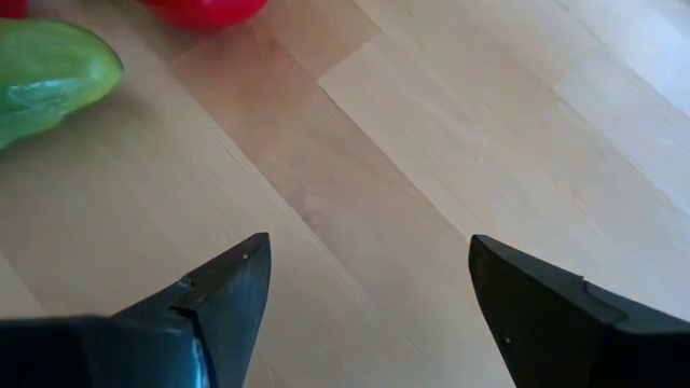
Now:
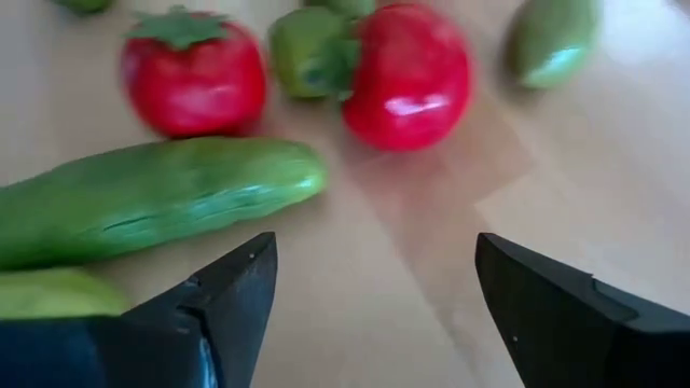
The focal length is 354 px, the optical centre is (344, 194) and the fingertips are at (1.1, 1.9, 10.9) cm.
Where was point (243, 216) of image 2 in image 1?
[23, 131]
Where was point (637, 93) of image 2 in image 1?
out of view
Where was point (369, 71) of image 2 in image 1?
out of view
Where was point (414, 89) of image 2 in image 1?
out of view
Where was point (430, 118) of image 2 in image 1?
out of view
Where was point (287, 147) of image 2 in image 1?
[63, 28]
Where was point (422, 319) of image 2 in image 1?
[272, 211]
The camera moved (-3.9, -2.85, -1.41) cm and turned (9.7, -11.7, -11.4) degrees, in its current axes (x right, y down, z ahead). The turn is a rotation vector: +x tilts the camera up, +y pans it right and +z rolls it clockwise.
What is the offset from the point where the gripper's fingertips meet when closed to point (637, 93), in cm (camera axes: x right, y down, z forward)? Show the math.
Same point in image 1: out of view, so can't triangulate
Depth ≈ 21.4 cm
Right of the camera ≈ 17.9 cm
Down from the camera ≈ -6.2 cm
Offset = (right, down, depth) - fingertips = (17.9, -6.2, 21.4) - (1.1, 1.9, 10.9) = (16.8, -8.1, 10.5) cm
Between the fingers? no
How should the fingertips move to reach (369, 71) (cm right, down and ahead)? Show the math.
Same point in image 1: out of view, so can't triangulate
Depth ≈ 15.6 cm
Right of the camera = (x - centre x) * depth / focal length = (369 - 344) * 15.6 / 354 = 1.1 cm
Down from the camera = (y - centre y) * depth / focal length = (71 - 194) * 15.6 / 354 = -5.4 cm
Offset = (right, down, depth) - fingertips = (1.1, -5.4, 15.6) - (1.1, 1.9, 10.9) = (0.0, -7.3, 4.7) cm
Between the fingers? no
